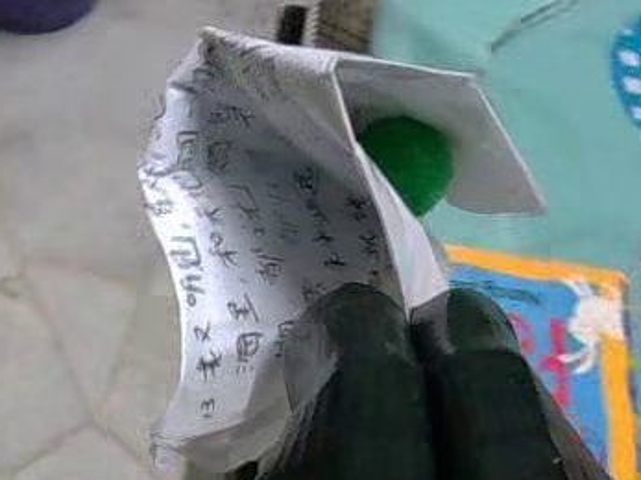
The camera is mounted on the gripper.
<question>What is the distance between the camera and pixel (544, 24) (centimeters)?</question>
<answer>48.3</answer>
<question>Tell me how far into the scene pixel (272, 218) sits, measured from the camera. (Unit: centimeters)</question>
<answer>12.8</answer>
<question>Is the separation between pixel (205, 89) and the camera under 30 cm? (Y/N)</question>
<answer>Y</answer>
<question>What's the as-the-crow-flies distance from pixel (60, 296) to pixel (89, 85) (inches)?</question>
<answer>10.6</answer>
